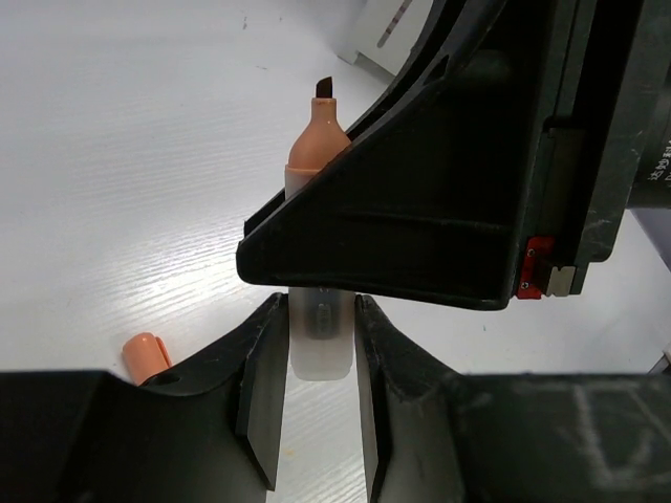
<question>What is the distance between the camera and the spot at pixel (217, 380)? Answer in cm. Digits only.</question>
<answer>7.2</answer>
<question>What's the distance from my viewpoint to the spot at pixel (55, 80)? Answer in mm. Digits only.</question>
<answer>292</answer>
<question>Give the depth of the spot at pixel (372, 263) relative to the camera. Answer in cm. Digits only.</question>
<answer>11.7</answer>
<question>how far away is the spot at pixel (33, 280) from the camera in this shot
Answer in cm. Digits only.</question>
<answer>24.2</answer>
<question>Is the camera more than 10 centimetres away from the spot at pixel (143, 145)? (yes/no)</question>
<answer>Yes.</answer>
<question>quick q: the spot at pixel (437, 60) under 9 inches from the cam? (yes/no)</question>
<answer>Yes.</answer>
